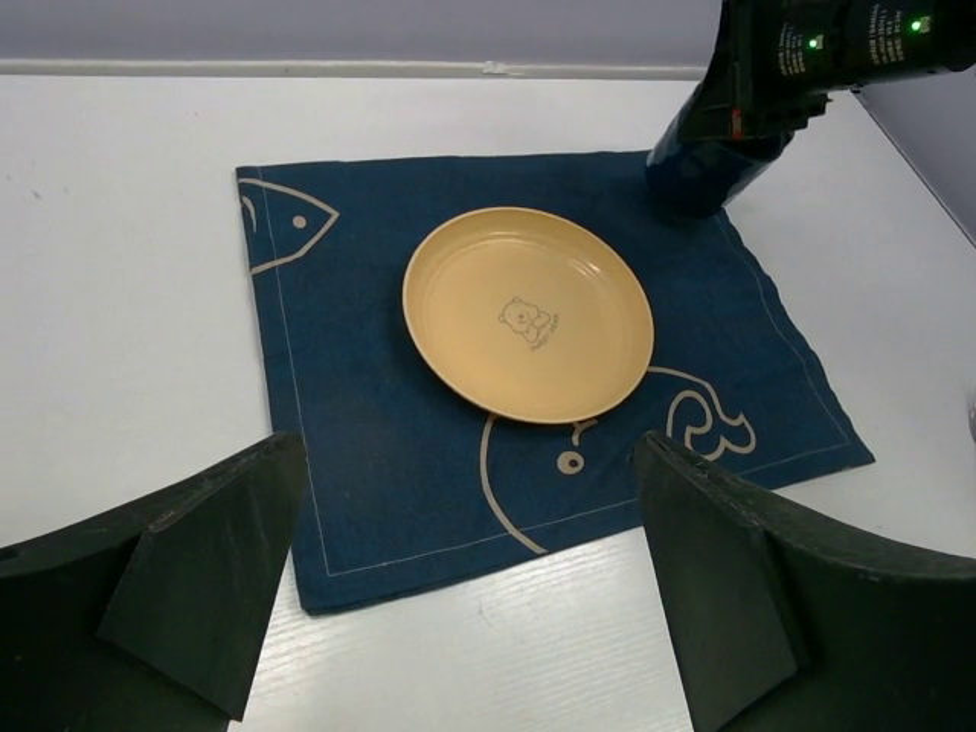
Operator: How far do the fingertips need to slide left or right to match up with the plate at x=526, y=313? Round it.
Robot: 3 cm to the right
Operator: Given the gripper's current pointing direction, how far ahead of the fingertips is the plate at x=526, y=313? Round it.
Robot: 26 cm
